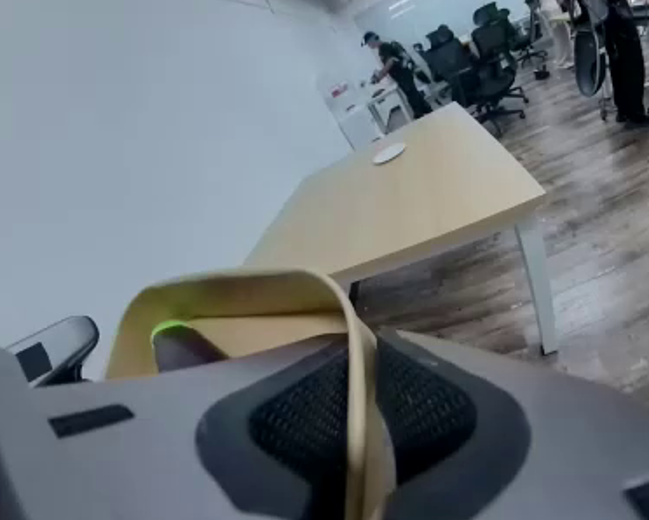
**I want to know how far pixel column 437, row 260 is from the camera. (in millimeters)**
1452 millimeters

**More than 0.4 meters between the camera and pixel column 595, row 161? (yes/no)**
yes

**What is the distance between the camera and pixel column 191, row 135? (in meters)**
0.98 meters

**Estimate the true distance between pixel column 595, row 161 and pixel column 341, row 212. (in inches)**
64 inches

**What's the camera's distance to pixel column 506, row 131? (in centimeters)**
183 centimeters

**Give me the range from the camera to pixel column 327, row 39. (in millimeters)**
2790 millimeters

